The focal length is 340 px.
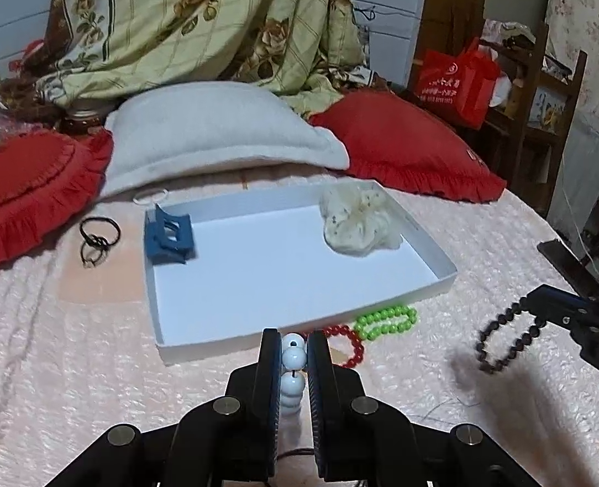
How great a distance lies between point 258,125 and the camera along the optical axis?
506 millimetres

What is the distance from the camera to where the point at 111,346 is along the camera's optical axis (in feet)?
0.925

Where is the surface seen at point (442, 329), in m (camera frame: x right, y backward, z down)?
(0.161, -0.348, 0.094)

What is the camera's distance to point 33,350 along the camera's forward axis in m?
0.254

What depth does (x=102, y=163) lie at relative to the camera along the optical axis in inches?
16.88

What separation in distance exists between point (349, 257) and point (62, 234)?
1.251ft

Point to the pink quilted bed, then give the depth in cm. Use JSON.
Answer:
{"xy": [20, 341], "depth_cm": 25.8}

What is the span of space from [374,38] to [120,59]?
3.071 feet

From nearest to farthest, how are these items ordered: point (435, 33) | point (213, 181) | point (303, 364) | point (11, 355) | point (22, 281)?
1. point (303, 364)
2. point (11, 355)
3. point (22, 281)
4. point (213, 181)
5. point (435, 33)

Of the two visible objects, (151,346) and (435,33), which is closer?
(151,346)

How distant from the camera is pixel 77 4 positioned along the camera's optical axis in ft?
2.108

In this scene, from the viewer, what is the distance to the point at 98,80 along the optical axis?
709 mm

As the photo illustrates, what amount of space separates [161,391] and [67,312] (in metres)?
0.148

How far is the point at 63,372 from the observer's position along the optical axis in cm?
24.8

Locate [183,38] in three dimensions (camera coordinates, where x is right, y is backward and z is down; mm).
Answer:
(-324, -800, -587)

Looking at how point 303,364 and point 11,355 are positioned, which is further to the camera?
point 11,355

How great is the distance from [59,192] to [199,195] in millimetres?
211

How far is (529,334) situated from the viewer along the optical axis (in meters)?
0.212
